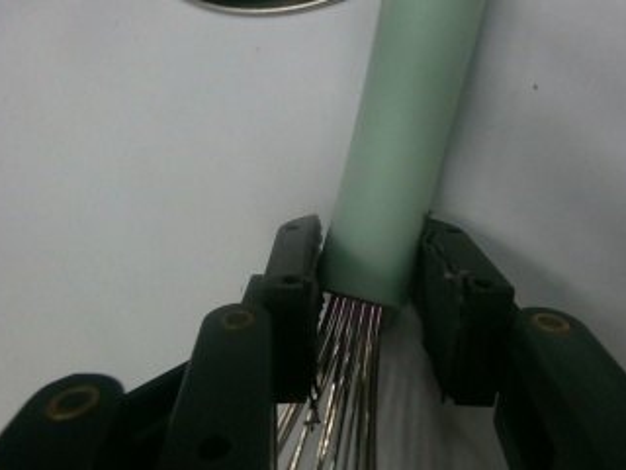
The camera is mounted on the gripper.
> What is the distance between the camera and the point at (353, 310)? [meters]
The camera is 0.094 meters from the point at (353, 310).
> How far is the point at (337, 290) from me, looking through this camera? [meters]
About 0.093 meters from the camera.
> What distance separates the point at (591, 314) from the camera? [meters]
Close to 0.098 meters.
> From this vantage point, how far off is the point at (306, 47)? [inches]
Roughly 5.1 inches from the viewpoint.
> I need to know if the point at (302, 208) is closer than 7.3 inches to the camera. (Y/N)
Y.
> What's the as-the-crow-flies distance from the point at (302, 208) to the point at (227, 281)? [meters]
Roughly 0.031 meters.
